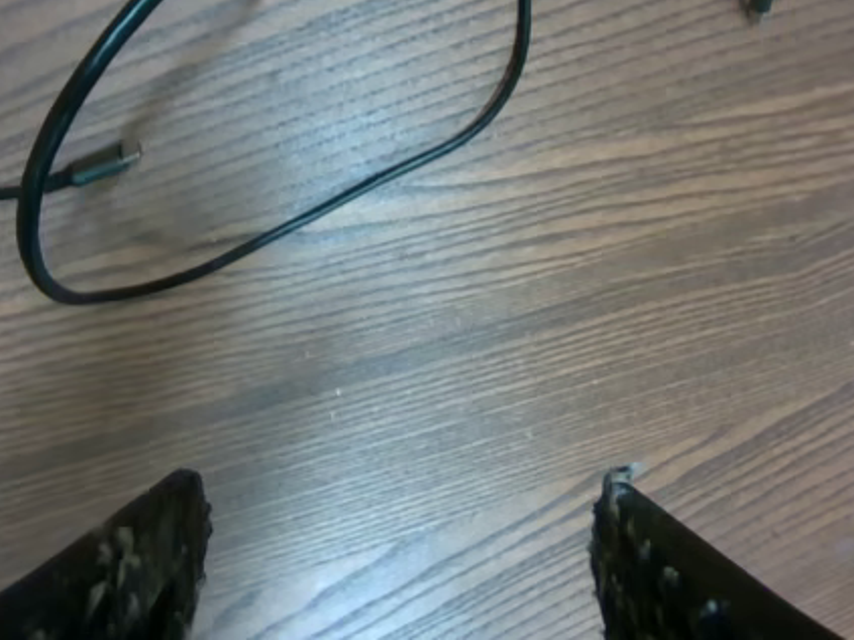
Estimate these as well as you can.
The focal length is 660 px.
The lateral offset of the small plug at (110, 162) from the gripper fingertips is 0.121 metres left.
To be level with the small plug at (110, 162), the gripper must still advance 0.186 metres.
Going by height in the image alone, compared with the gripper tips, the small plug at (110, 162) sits higher.
